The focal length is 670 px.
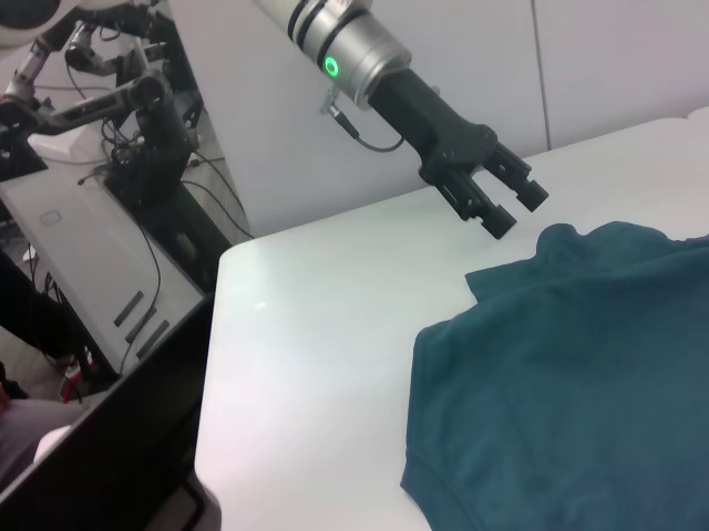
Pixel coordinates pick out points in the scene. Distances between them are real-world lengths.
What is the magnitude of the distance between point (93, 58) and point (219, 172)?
43.5 cm

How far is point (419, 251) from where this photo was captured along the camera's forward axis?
2.274 feet

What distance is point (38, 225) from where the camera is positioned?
1656 mm

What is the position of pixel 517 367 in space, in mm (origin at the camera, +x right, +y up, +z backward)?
(117, -75, -504)

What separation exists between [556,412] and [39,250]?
5.106ft

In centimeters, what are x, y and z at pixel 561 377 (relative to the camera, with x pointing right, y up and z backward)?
(14.2, -7.9, -48.1)

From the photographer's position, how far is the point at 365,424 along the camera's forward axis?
1.624ft

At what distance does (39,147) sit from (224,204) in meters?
0.476

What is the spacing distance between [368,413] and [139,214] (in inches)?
52.47

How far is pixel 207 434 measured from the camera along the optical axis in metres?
0.533

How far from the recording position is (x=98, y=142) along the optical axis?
5.170ft

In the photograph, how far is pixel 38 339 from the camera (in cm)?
213.8

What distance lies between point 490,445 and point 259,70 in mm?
485

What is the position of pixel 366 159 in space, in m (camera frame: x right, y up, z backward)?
(0.005, 0.130, -0.804)

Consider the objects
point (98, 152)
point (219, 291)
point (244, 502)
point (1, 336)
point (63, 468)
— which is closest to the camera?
point (244, 502)

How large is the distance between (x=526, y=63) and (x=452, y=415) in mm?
443

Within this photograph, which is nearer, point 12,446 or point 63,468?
point 63,468

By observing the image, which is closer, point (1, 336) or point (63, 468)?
point (63, 468)

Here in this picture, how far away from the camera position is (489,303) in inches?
22.14

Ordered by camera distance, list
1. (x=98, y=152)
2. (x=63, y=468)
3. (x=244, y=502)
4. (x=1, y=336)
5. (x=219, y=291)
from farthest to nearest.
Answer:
1. (x=1, y=336)
2. (x=98, y=152)
3. (x=219, y=291)
4. (x=63, y=468)
5. (x=244, y=502)

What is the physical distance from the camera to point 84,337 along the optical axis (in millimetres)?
1836

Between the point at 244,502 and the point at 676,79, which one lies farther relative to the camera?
the point at 676,79

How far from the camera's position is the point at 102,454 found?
0.629 m
